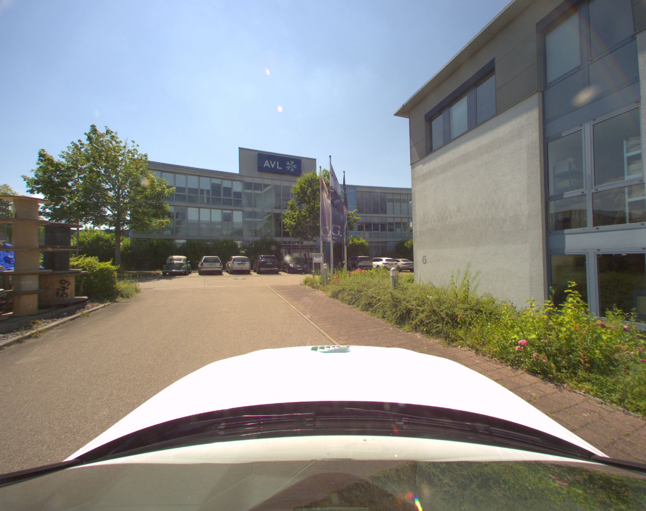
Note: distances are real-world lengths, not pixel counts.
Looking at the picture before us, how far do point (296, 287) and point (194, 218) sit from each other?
21.1m

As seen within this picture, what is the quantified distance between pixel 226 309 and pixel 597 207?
35.2ft

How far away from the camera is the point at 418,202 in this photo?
1204cm

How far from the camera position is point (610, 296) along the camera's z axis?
7466 millimetres

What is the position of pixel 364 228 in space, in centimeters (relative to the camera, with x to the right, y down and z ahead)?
(545, -368, 3528)

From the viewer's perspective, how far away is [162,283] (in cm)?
1320

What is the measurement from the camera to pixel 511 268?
25.7 feet

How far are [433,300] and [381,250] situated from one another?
31.2 meters

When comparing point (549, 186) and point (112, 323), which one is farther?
point (549, 186)

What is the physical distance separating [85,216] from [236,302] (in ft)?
48.3

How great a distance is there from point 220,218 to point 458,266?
26.4 metres

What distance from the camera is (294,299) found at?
8.41m

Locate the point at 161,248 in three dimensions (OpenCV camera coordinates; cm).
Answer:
(-1519, -49, 2212)

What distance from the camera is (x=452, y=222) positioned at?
32.9ft

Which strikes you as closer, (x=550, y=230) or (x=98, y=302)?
(x=550, y=230)

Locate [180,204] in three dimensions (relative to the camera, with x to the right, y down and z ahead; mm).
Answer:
(-16116, -5307, 26397)

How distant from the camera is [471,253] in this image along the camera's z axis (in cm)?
922

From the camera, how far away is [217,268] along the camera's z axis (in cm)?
1885

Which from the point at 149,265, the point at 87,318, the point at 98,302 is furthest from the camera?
the point at 149,265

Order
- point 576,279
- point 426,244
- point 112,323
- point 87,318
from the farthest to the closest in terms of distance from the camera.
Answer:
point 426,244, point 576,279, point 87,318, point 112,323

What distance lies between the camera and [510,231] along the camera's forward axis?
782 cm

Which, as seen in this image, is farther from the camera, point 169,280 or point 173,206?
point 173,206

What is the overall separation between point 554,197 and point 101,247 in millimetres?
28318
